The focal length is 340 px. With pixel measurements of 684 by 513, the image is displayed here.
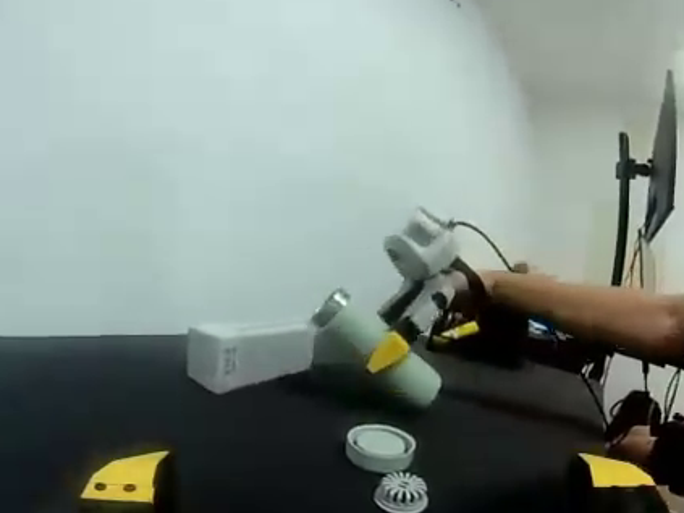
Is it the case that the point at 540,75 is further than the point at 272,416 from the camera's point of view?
Yes

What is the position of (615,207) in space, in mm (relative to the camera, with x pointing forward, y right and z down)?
(1794, 1838, -416)

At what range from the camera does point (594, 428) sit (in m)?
0.335

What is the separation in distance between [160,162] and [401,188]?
0.748 m

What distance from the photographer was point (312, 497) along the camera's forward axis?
20.1cm

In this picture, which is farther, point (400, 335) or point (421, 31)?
point (421, 31)

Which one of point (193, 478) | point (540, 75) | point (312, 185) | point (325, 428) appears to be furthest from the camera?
point (540, 75)

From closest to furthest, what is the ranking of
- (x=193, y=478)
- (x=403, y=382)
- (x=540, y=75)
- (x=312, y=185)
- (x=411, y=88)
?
(x=193, y=478) < (x=403, y=382) < (x=312, y=185) < (x=411, y=88) < (x=540, y=75)

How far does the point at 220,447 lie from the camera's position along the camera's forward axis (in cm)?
25.0

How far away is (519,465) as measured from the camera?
25.7cm

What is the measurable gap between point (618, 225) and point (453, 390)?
75.2cm

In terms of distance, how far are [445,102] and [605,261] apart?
159.0cm

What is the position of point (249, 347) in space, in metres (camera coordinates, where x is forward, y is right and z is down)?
(0.402, -0.115, 0.108)

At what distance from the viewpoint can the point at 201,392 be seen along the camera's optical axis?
357mm

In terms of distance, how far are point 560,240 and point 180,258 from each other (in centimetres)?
232.3

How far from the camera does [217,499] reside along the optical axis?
181mm

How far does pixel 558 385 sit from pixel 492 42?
6.317 feet

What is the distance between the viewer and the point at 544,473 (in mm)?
238

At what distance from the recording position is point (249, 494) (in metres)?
0.194

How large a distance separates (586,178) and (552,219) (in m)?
0.411

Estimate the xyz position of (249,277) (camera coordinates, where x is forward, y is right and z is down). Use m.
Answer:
(0.723, -0.199, 0.042)

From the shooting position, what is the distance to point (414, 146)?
112.6 centimetres
